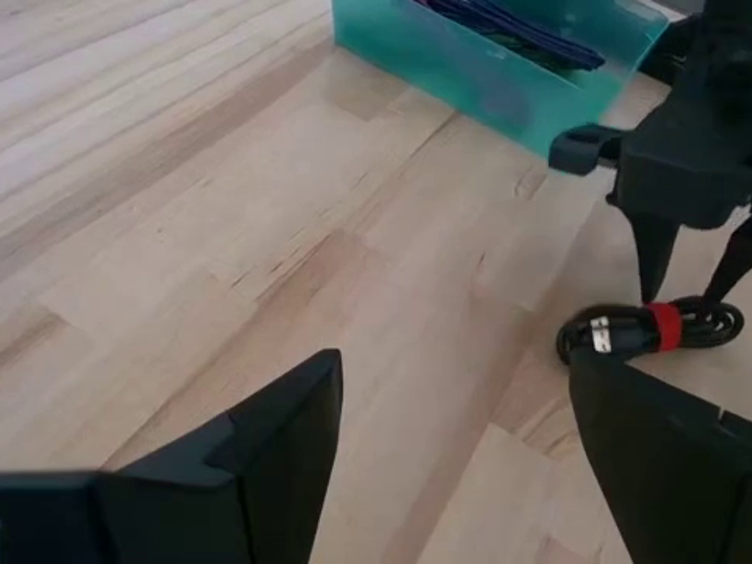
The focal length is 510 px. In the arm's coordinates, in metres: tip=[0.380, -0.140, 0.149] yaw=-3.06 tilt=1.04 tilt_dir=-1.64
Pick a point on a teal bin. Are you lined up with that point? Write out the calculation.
Teal bin: pixel (505, 71)
Spot straight below the gripper: (356, 537)
Gap right in the picture ~ 0.078 m
Gap up in the picture ~ 0.304 m
Picture right, in the arm's axes = (cos(yaw), sin(yaw)) = (cos(-3.06), sin(-3.06)) = (-0.997, -0.082)
Picture up, in the arm's axes = (-sin(yaw), cos(yaw)) = (0.082, -0.997)
Move = gap right * picture right + gap up * picture up = 0.078 * (-0.997, -0.082) + 0.304 * (0.082, -0.997) = (-0.053, -0.309) m
Goal = tip + move = (0.380, -0.140) + (-0.053, -0.309) = (0.327, -0.449) m
Distance to move = sqrt((-0.053)**2 + (-0.309)**2) = 0.314 m
Lined up (within 0.02 m)? 0.314 >= 0.02, so no
